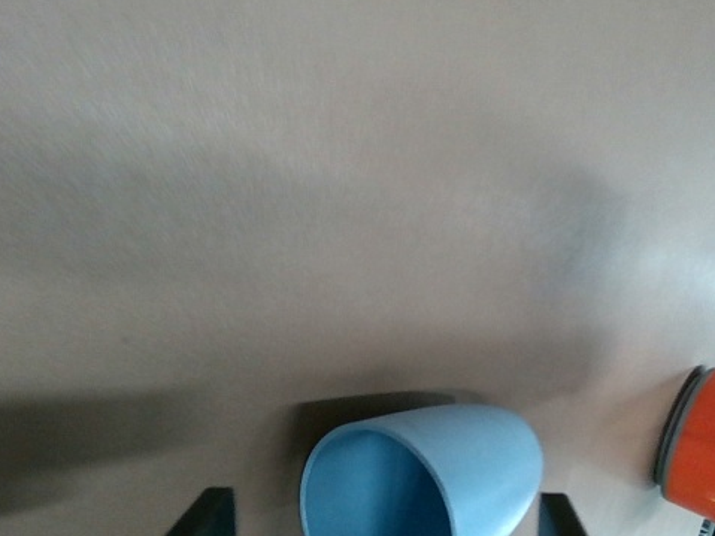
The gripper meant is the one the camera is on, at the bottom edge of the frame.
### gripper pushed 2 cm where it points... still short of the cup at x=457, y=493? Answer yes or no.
Yes.

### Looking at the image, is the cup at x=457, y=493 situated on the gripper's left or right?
right

